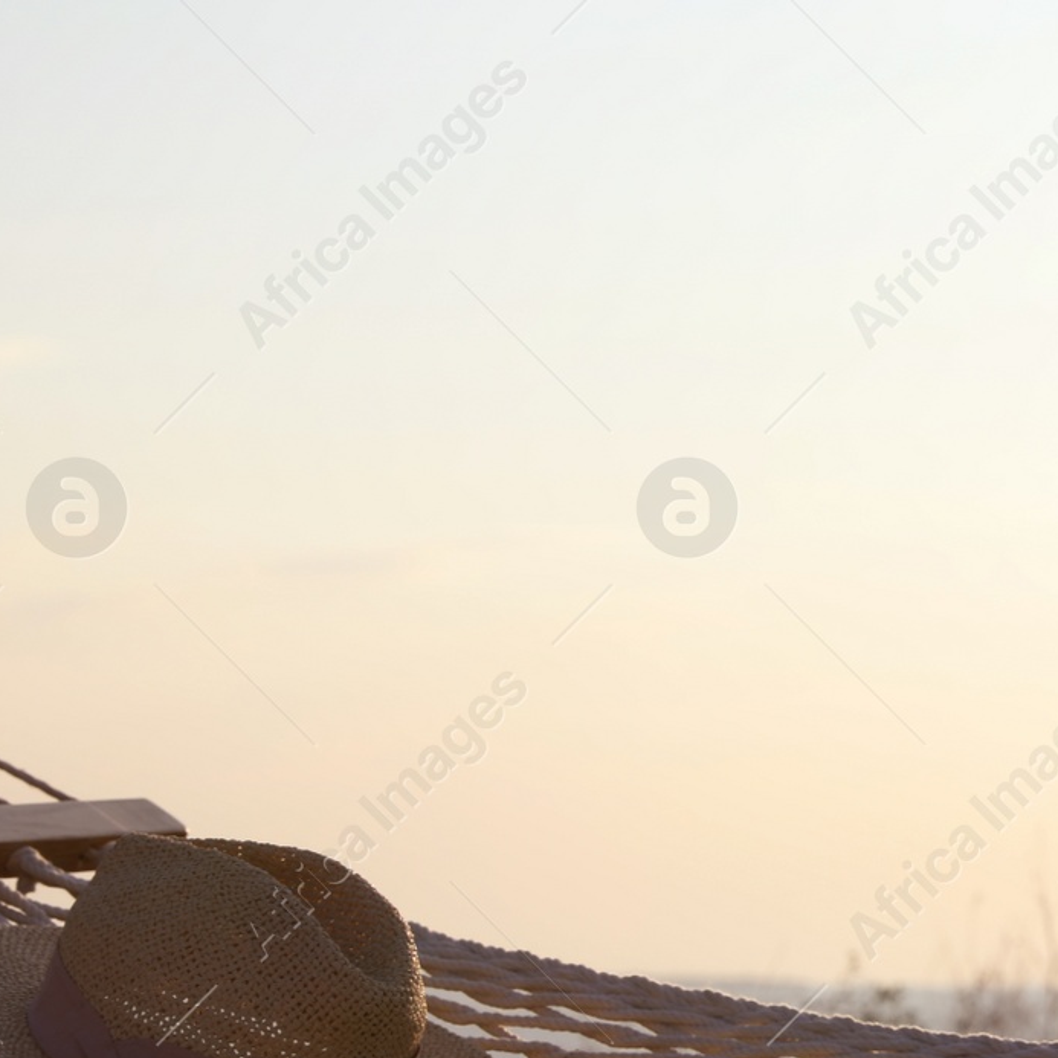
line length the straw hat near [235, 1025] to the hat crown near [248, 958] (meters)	0.03
